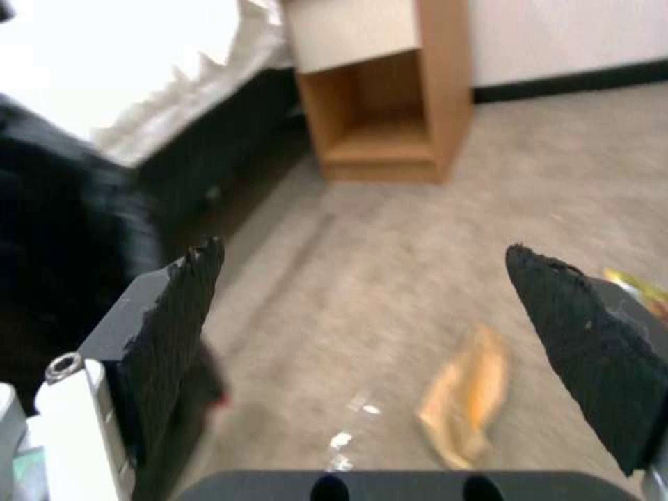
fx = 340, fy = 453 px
### what's the gap in depth from the crumpled brown paper bag @ (463, 396) to the spot at (363, 315)
I need it in meters.
0.223 meters.

### What depth does the camera see the nightstand @ (390, 104) at, in meters?
Its depth is about 1.203 meters.

### does the spot at (374, 438) exceed 0.2 meters in distance from the camera
yes

### For this image, determine the depth of the spot at (606, 226). I need it in meters.
Approximately 0.632 meters.

### Tell me: the spot at (570, 361) or the spot at (288, 81), which is nearer the camera?
the spot at (570, 361)

### camera distance: the spot at (143, 412) less than the spot at (7, 181)?
yes

